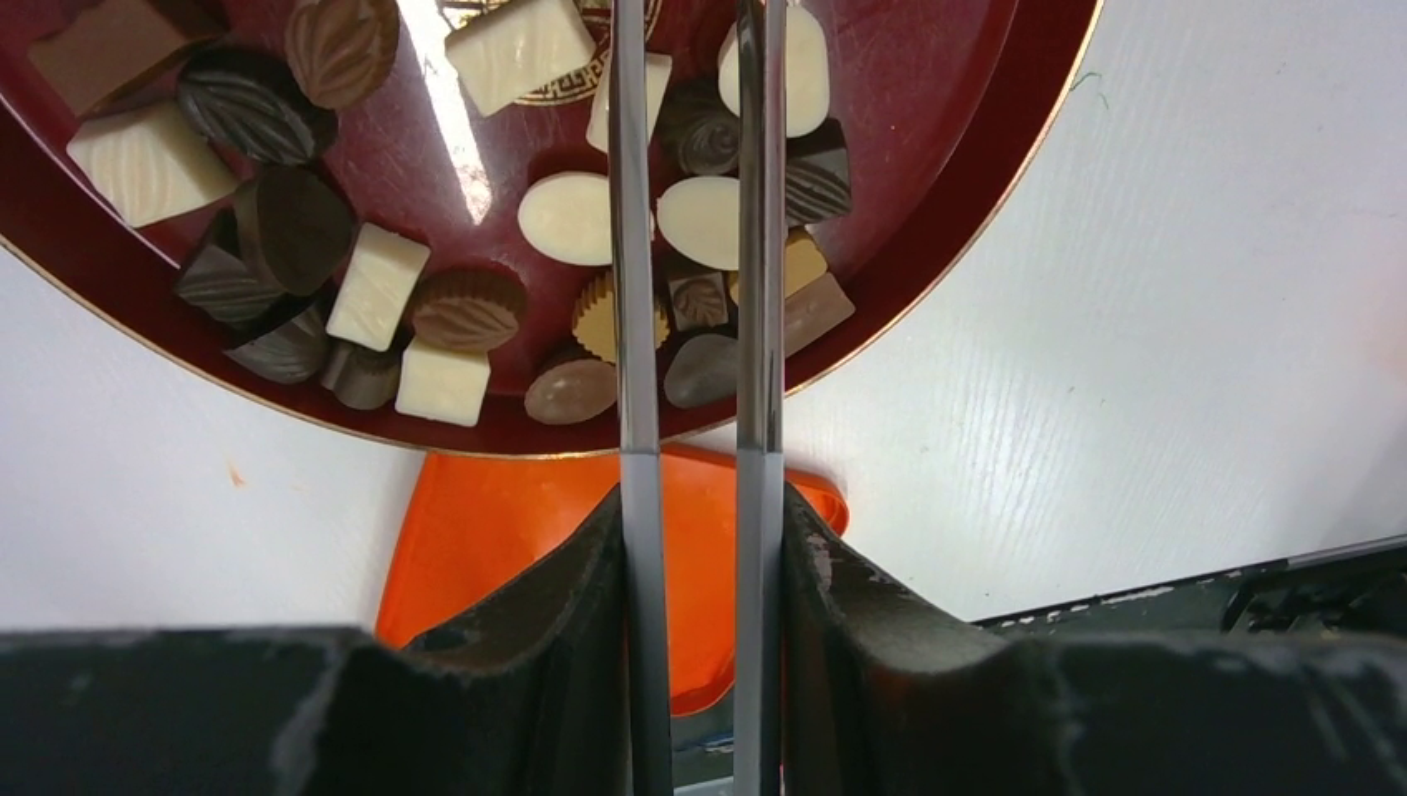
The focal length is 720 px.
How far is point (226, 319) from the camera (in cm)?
21.2
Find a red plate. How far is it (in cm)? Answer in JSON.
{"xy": [949, 67], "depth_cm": 21.7}
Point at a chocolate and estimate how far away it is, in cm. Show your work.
Pixel: (241, 100)
Endpoints: (237, 150), (279, 59)
Size in the image = sqrt((279 - 237)^2 + (150 - 59)^2) = 100 px
Actual size: about 2.6 cm
Depth = focal length * actual size / size in the image = 720 * 2.6 / 100 = 18.7 cm
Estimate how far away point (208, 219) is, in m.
0.208
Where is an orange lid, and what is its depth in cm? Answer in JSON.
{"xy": [477, 534], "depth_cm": 30.7}
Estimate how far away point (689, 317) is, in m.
0.238
